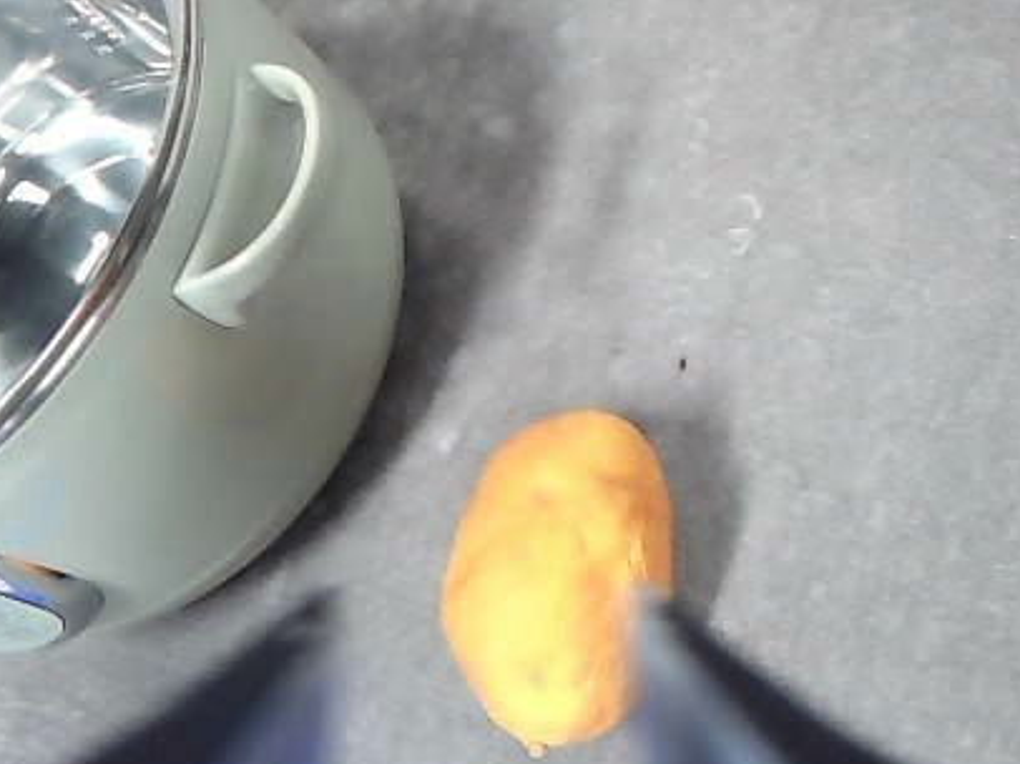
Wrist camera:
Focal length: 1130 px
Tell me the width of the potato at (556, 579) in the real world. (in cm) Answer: 5.4 centimetres.
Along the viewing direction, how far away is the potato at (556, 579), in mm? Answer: 293 millimetres.
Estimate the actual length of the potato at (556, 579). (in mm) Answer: 91 millimetres.
